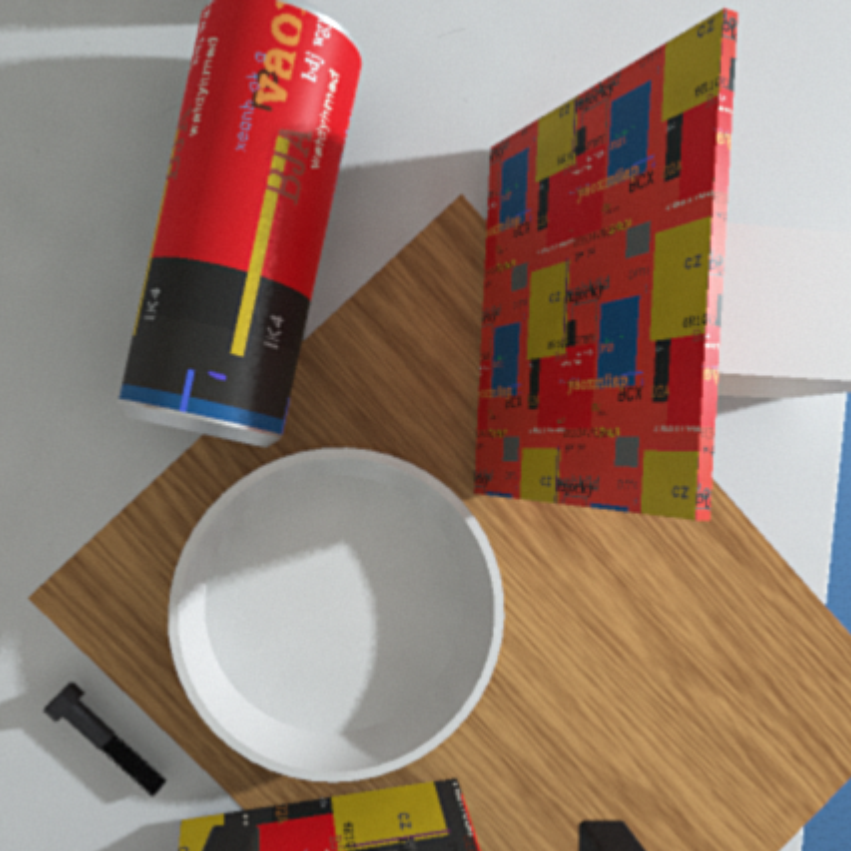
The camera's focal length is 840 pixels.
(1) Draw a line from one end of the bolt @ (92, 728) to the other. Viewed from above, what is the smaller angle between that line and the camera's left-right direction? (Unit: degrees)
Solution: 45°
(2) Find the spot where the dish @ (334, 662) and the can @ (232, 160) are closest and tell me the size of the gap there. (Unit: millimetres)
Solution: 5 mm
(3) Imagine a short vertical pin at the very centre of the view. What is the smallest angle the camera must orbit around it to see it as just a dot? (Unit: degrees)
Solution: 10°
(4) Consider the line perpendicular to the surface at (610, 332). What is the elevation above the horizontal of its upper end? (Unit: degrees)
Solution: 17°
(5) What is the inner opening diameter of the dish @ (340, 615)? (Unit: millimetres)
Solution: 106 mm
